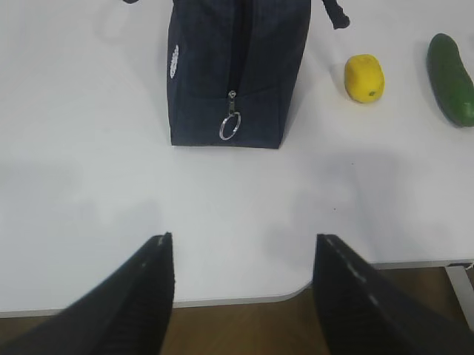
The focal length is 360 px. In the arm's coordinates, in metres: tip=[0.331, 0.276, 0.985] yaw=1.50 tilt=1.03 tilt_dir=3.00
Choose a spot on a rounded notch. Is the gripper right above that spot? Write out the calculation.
Rounded notch: at (296, 291)
Going straight down, the gripper lands: below the image
Error right in the image ≈ 0.078 m
Error up in the image ≈ 0.069 m
Image right, in the arm's axes = (cos(yaw), sin(yaw)) = (cos(1.50), sin(1.50)) = (0.071, 0.997)
Image up, in the arm's axes = (-sin(yaw), cos(yaw)) = (-0.997, 0.071)
Move = error right × image right + error up × image up = 0.078 × (0.071, 0.997) + 0.069 × (-0.997, 0.071) = (-0.063, 0.083) m
New position = tip + move = (0.331, 0.276) + (-0.063, 0.083) = (0.268, 0.359) m
Length of the move = √((-0.063)² + 0.083²) = 0.104 m
Lined up (within 0.02 m)? 0.104 ≥ 0.02, so no
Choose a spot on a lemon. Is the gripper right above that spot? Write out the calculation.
Lemon: at (365, 77)
Going straight down, the gripper lands: below the image
Error right in the image ≈ 0.176 m
Error up in the image ≈ 0.325 m
Image right, in the arm's axes = (cos(yaw), sin(yaw)) = (cos(1.50), sin(1.50)) = (0.071, 0.997)
Image up, in the arm's axes = (-sin(yaw), cos(yaw)) = (-0.997, 0.071)
Move = error right × image right + error up × image up = 0.176 × (0.071, 0.997) + 0.325 × (-0.997, 0.071) = (-0.312, 0.199) m
New position = tip + move = (0.331, 0.276) + (-0.312, 0.199) = (0.019, 0.475) m
Length of the move = √((-0.312)² + 0.199²) = 0.370 m
Lined up (within 0.02 m)? 0.370 ≥ 0.02, so no
